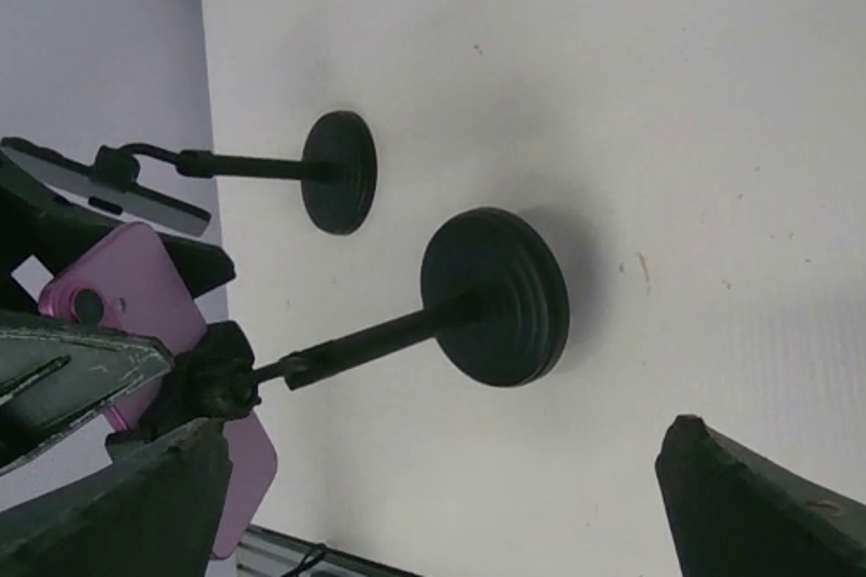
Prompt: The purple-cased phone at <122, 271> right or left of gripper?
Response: left

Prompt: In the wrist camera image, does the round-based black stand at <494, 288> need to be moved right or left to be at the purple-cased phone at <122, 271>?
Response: left

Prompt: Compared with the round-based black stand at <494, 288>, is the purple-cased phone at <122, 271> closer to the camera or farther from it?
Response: closer

